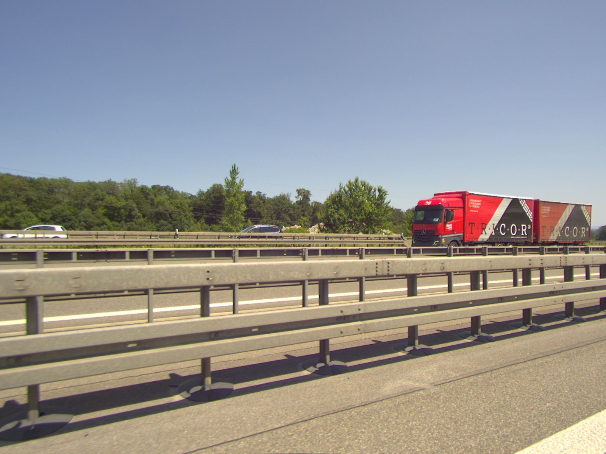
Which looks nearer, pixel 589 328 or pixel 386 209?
pixel 589 328

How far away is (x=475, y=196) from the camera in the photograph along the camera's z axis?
24995 mm

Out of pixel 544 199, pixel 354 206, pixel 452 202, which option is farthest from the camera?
pixel 354 206

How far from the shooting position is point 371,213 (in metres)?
47.7

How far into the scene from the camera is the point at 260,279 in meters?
3.50

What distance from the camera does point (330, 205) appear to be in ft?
152

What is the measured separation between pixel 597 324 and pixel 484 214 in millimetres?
20873

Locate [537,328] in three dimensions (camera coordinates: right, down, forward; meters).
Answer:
(3.64, 1.51, 5.81)

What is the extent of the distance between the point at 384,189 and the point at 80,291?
47.7 meters

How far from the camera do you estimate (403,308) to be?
4.21 metres

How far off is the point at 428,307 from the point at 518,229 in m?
27.3

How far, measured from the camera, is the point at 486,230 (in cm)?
2558

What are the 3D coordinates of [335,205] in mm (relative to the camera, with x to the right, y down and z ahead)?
(4052, -2612, 47232)

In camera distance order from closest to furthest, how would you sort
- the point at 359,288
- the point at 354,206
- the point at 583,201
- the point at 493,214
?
the point at 359,288, the point at 493,214, the point at 583,201, the point at 354,206

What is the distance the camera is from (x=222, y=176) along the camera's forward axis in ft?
251

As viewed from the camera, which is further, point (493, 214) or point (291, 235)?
point (291, 235)

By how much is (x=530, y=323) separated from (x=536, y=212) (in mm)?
26959

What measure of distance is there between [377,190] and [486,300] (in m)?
44.3

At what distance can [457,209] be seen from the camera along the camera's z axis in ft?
79.2

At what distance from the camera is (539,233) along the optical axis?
1159 inches

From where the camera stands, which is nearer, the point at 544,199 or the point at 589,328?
the point at 589,328

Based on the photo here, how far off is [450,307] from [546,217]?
30244 millimetres

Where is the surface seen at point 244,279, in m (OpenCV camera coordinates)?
(-0.54, 0.46, 3.41)
